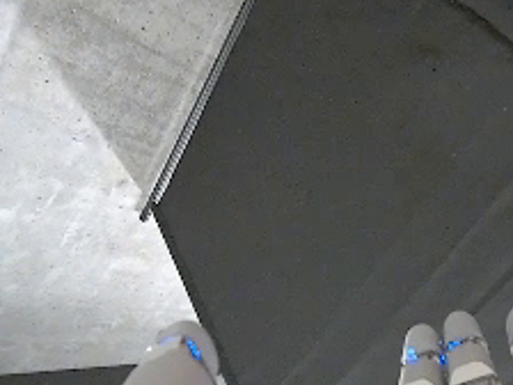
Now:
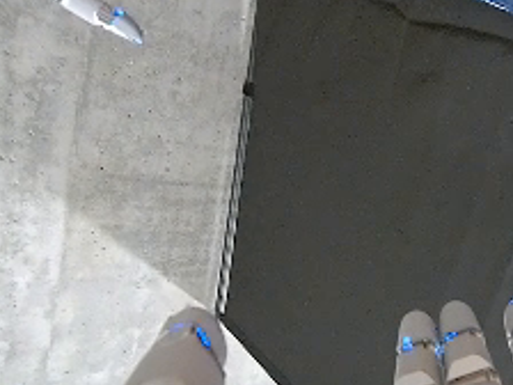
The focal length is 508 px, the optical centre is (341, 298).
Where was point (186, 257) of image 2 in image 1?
[135, 131]
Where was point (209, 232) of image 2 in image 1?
[168, 115]
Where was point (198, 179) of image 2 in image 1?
[173, 55]
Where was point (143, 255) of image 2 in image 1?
[89, 108]
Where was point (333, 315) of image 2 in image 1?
[264, 247]
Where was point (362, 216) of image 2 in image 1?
[324, 162]
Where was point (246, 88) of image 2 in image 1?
out of view
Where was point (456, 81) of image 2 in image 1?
[456, 67]
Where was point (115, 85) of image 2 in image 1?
out of view
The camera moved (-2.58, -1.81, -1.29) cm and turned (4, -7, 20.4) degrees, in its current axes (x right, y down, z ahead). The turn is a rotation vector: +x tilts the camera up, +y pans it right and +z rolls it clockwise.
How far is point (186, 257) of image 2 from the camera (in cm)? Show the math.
Match in image 1: (135, 131)
Lens distortion: small, but non-square pixels can throw off triangulation
Estimated depth ≈ 124.4 cm
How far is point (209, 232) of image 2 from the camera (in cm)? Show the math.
Match in image 1: (168, 115)
Lens distortion: small, but non-square pixels can throw off triangulation
Estimated depth ≈ 125.9 cm
